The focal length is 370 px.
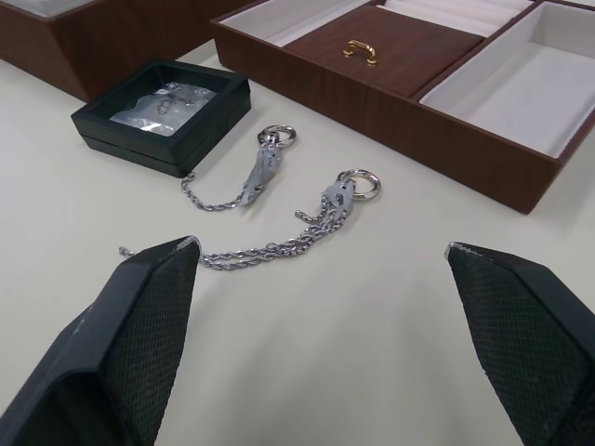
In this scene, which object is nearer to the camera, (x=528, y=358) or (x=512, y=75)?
(x=528, y=358)

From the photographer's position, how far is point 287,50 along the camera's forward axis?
198 mm

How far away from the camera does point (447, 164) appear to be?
0.545ft

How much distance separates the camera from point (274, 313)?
130mm

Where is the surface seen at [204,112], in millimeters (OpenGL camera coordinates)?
(-47, 56, -184)

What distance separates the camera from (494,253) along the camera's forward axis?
0.281 feet

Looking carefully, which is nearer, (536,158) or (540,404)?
(540,404)

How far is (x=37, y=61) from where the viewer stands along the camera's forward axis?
9.13 inches

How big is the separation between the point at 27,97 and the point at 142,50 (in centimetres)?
8.3

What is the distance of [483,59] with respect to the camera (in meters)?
0.195

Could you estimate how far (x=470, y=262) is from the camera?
89mm

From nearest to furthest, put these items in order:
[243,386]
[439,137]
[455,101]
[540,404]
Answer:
1. [540,404]
2. [243,386]
3. [439,137]
4. [455,101]

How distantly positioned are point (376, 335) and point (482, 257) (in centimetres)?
5.0

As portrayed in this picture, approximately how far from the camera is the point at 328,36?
0.685 feet

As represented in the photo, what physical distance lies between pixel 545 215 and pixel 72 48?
25.7cm

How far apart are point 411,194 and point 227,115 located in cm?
10.6

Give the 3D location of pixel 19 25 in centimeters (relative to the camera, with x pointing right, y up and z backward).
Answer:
(-16.4, 11.6, -21.2)

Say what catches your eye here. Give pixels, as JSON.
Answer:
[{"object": "chains", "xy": [327, 222]}]
